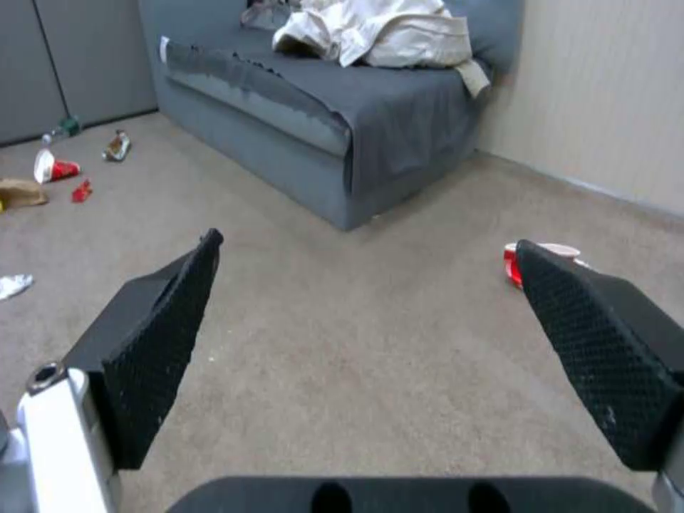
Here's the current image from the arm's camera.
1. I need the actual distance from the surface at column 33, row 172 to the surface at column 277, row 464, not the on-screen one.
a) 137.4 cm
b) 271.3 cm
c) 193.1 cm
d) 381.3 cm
a)
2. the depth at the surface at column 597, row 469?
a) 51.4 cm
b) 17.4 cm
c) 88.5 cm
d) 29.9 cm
a)
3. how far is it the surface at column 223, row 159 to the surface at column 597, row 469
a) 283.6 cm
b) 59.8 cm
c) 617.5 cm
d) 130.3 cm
d)
